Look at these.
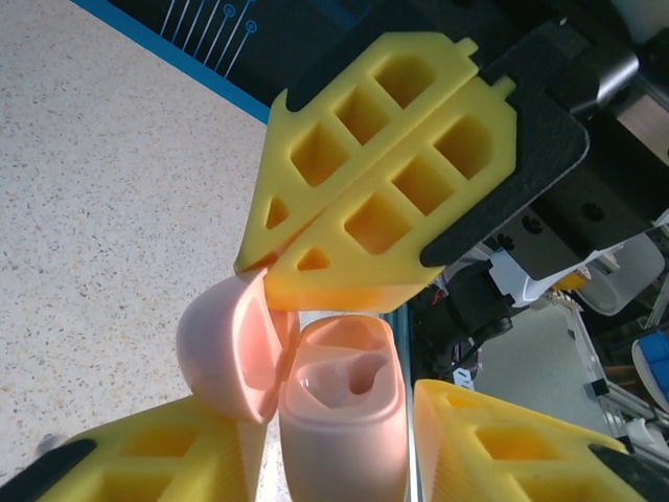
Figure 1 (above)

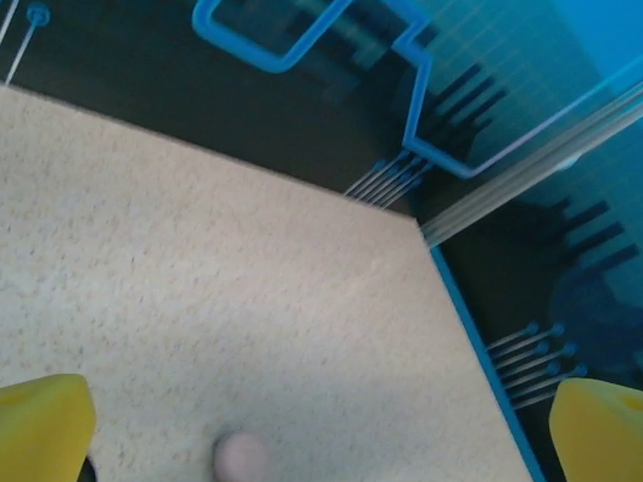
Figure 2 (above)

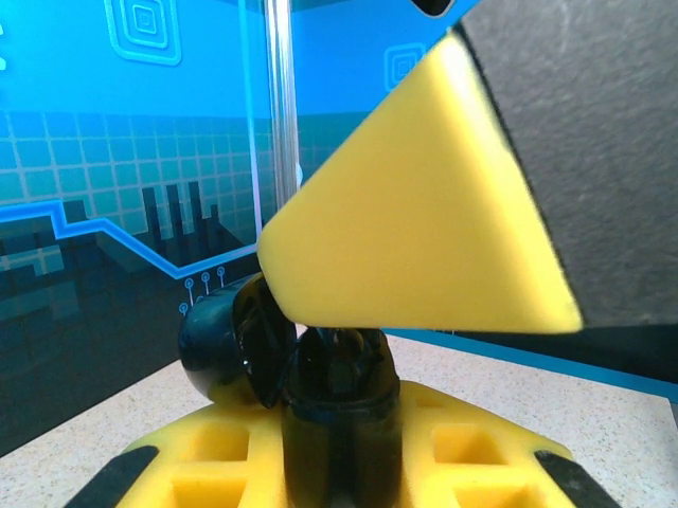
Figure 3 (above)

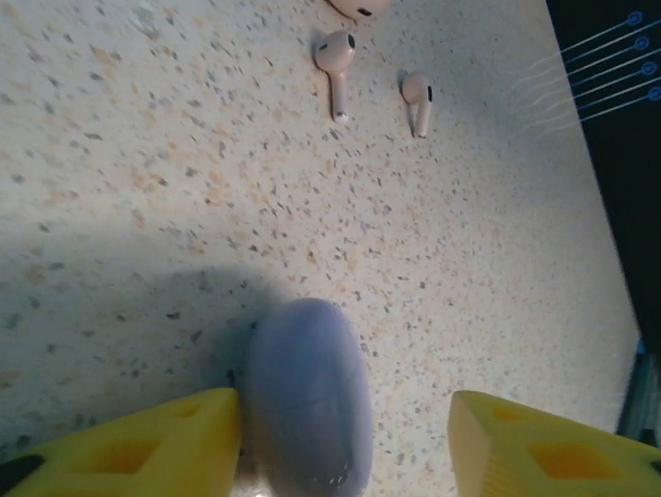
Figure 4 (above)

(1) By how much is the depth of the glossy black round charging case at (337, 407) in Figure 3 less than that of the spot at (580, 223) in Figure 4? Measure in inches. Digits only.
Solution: 15.9
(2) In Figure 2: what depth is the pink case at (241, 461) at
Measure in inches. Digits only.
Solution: 15.5
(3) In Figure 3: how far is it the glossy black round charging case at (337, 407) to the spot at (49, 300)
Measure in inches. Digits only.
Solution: 23.4
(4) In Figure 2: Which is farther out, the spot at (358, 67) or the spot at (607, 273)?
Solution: spot at (607, 273)
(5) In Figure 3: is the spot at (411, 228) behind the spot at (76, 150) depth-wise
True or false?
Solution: false
